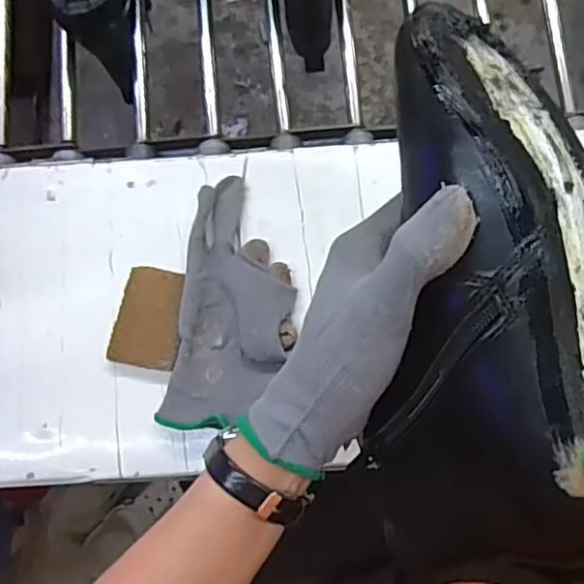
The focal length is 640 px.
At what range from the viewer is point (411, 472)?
0.283 meters

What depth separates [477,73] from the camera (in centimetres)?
26.6

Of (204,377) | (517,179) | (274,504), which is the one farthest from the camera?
(204,377)

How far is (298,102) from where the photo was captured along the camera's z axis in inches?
28.18

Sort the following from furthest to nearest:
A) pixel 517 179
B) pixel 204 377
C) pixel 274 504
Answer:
1. pixel 204 377
2. pixel 274 504
3. pixel 517 179

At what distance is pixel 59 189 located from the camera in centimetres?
50.0

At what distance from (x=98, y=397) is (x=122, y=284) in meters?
0.081

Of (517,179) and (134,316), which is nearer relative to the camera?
(517,179)

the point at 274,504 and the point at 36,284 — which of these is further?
the point at 36,284

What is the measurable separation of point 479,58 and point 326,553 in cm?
36.1

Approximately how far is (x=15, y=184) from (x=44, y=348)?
5.09 inches

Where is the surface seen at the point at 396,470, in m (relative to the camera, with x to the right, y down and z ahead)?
(0.050, 0.083, 0.290)

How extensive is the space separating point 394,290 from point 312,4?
38.0cm

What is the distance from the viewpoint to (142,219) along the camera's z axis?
1.595ft

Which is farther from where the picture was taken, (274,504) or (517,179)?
(274,504)

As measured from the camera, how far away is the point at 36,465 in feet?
1.479

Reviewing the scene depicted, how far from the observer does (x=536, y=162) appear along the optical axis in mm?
251

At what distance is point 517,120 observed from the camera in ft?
0.855

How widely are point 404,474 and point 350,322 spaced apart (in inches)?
3.16

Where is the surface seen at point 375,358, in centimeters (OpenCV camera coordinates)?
(3.6, 2.8, 25.9)

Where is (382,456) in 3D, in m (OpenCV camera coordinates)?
(0.044, 0.078, 0.294)

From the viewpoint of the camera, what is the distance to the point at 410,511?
286 mm

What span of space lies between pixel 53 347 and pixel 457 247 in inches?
12.84
